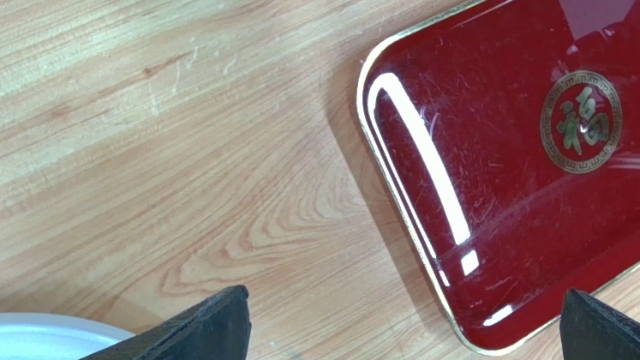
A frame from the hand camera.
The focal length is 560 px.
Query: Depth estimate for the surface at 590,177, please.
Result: 29 cm from the camera.
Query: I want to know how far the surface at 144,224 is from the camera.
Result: Looks like 25 cm.
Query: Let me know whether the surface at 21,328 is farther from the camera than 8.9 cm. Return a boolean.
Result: true
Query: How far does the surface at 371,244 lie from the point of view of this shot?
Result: I'd estimate 27 cm.
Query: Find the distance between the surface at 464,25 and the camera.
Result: I'd estimate 27 cm.
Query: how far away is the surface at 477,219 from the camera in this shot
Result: 28 cm.
